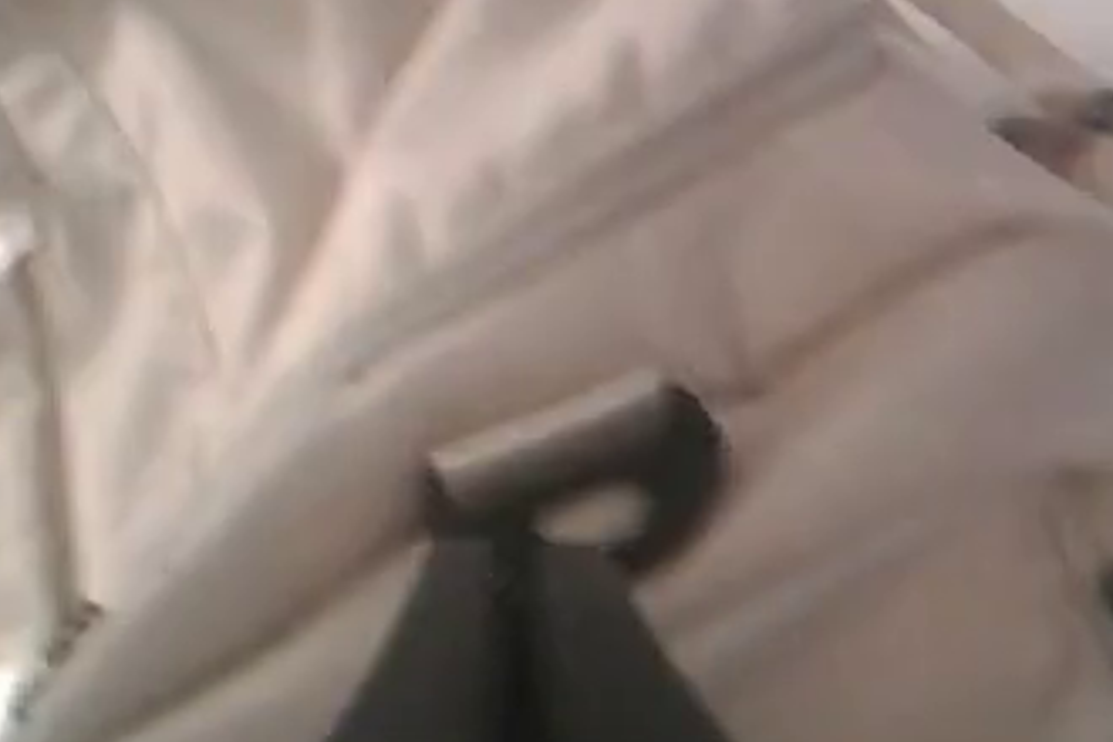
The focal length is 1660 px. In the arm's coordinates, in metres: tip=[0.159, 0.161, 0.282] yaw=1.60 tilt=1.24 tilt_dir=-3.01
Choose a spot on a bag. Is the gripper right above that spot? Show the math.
Bag: at (160, 335)
Going straight down, the gripper lands: below the picture
Gap right in the picture ≈ -0.125 m
Gap up in the picture ≈ 0.221 m
Picture right, in the arm's axes = (cos(yaw), sin(yaw)) = (cos(1.60), sin(1.60)) = (-0.029, 1.000)
Picture up, in the arm's axes = (-sin(yaw), cos(yaw)) = (-1.000, -0.029)
Move = gap right × picture right + gap up × picture up = -0.125 × (-0.029, 1.000) + 0.221 × (-1.000, -0.029) = (-0.217, -0.131) m
Goal = tip + move = (0.159, 0.161) + (-0.217, -0.131) = (-0.058, 0.030) m
Length of the move = √((-0.217)² + (-0.131)²) = 0.253 m
Lined up (within 0.02 m)? 0.253 ≥ 0.02, so no
